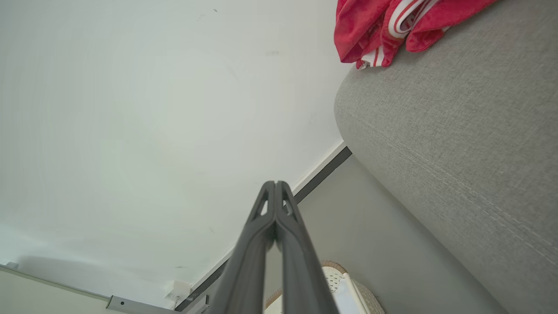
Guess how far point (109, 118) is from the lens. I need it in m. Approximately 0.580 m.
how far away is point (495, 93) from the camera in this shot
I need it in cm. Approximately 16.1 cm.
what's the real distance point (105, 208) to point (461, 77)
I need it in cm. Approximately 97.5 cm.
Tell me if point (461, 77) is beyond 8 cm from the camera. Yep.
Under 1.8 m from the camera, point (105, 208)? Yep.
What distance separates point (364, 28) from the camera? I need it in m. Approximately 0.258 m.
